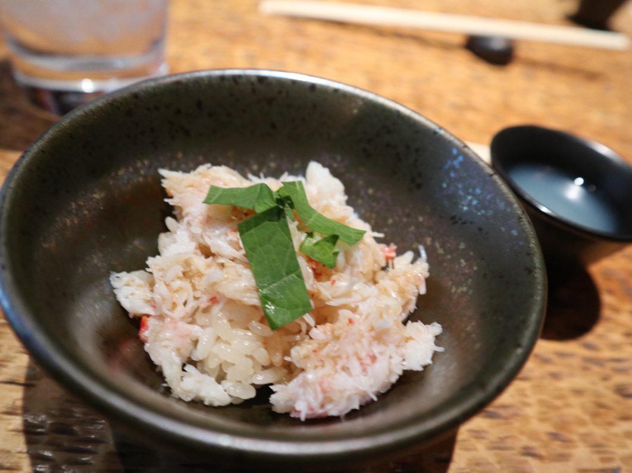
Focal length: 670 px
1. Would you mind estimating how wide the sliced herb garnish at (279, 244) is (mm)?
30 mm
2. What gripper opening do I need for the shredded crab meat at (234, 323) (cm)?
7.3 cm
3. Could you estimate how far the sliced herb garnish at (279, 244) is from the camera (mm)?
146 mm
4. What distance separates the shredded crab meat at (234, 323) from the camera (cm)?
14.4 cm
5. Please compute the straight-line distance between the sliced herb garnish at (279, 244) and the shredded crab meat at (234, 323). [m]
0.020 m
